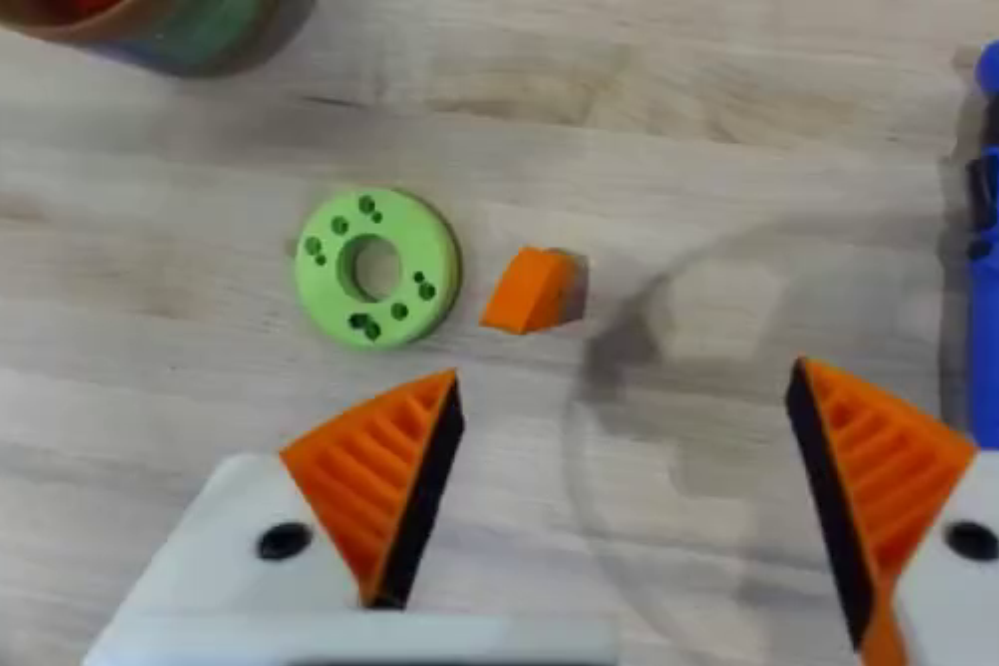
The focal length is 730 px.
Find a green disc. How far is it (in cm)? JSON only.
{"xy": [369, 216], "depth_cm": 40.0}
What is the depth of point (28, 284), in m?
0.446
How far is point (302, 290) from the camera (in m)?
0.406
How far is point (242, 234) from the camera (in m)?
0.429
